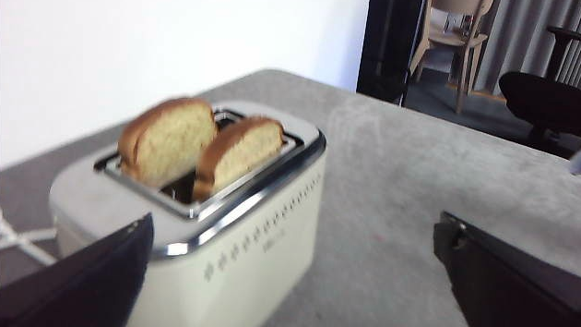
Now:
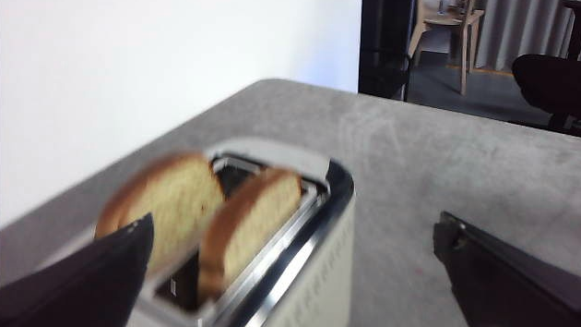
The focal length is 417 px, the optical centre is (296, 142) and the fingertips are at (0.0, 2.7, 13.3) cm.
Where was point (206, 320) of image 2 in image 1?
[196, 210]
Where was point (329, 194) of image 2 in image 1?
[305, 147]
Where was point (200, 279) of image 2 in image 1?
[195, 185]
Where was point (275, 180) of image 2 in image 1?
[261, 123]
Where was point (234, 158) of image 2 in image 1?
[232, 114]
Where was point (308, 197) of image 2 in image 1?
[287, 146]
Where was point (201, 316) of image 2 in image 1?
[193, 207]
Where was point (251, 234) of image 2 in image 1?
[238, 160]
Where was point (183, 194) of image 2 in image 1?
[189, 128]
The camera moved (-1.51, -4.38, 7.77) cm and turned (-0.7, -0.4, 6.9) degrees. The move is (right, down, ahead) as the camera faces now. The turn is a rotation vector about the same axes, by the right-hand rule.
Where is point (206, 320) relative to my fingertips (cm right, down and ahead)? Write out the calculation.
In image 1: (196, 210)
Lens distortion: small
Without the rotation = (196, 210) rotated by (0.7, 0.4, -6.9) degrees = (208, 216)
Shift in y = 216 - 320 = -104 px
Pixels from centre = 216 - 142 = 74 px
Depth = (focal length · move down - pixels from centre · move ahead) / shift = (417 · (-4.38) - 74 · 7.77) / (-104) = (-1826.46 - 574.98) / (-104) = -2401.44 / (-104) = 23.1 cm
Right of the camera = (x - centre x) · depth / focal length = (206 - 296) · 23.1 / 417 = -5.0 cm
Down from the camera = (y - centre y) · depth / focal length = (320 - 142) · 23.1 / 417 = 9.9 cm
Offset = (right, down, depth) - fingertips = (-5.0, 9.9, 23.1) - (0.0, 2.7, 13.3) = (-5.0, 7.2, 9.8) cm
Would the fingertips close on that exact spot? no
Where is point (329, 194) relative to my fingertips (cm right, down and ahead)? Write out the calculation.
In image 1: (305, 147)
Lens distortion: small
Without the rotation = (305, 147) rotated by (0.7, 0.4, -6.9) degrees = (308, 141)
Shift in y = 141 - 194 = -53 px
Pixels from centre = 141 - 142 = -1 px
Depth = (focal length · move down - pixels from centre · move ahead) / shift = (417 · (-4.38) - (-1) · 7.77) / (-53) = (-1826.46 - (-7.77)) / (-53) = -1818.69 / (-53) = 34.3 cm
Right of the camera = (x - centre x) · depth / focal length = (329 - 296) · 34.3 / 417 = 2.7 cm
Down from the camera = (y - centre y) · depth / focal length = (194 - 142) · 34.3 / 417 = 4.3 cm
Offset = (right, down, depth) - fingertips = (2.7, 4.3, 34.3) - (0.0, 2.7, 13.3) = (2.7, 1.6, 21.0) cm
Would the fingertips close on that exact spot? no
